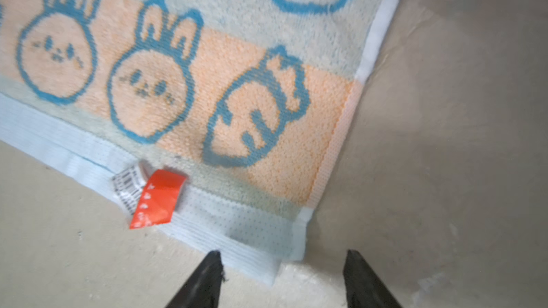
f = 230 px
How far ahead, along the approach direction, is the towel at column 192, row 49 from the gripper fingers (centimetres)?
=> I'd say 6.4 centimetres.
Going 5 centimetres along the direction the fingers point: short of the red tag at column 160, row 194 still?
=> No
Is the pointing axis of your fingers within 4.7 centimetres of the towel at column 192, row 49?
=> No
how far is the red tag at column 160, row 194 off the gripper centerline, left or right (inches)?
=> Estimate: 2.4 inches to the left.
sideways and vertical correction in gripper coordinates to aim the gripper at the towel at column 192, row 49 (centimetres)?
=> Go 4.5 centimetres to the left and 7.1 centimetres up.
